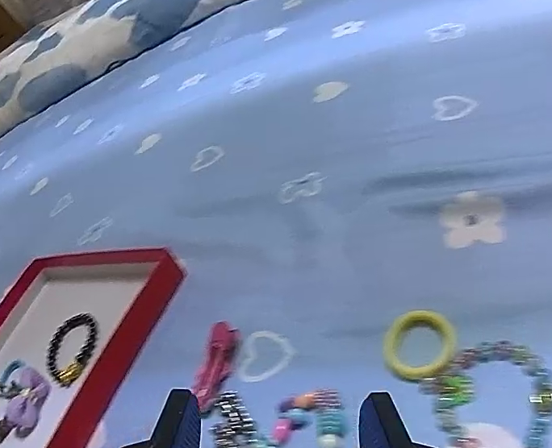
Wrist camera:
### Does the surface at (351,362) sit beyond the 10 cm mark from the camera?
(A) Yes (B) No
(A)

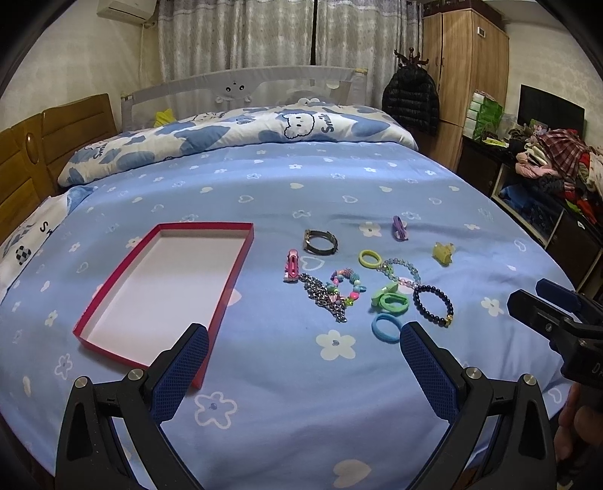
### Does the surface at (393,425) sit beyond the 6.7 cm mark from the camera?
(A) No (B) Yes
(B)

